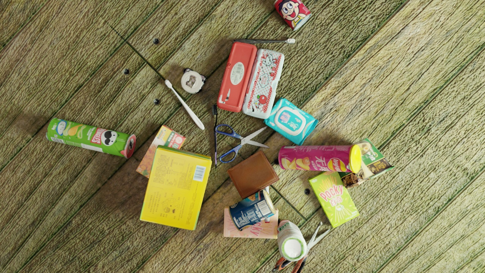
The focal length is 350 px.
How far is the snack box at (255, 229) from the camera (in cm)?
101.2
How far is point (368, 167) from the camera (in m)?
0.90
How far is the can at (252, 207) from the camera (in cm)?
95.2
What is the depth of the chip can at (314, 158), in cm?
92.5
